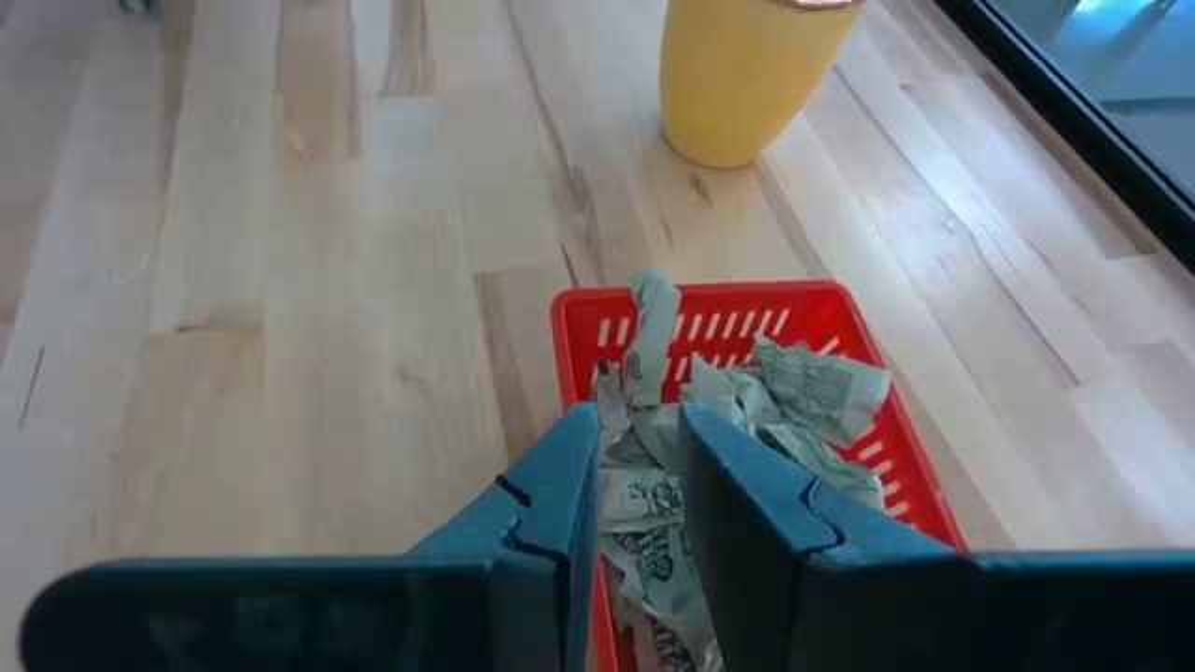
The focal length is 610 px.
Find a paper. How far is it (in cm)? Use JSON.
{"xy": [828, 391], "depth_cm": 20.9}
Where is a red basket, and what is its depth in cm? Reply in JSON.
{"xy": [790, 310], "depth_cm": 23.1}
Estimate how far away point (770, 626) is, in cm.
6.9
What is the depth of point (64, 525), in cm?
19.7
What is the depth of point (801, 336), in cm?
23.9
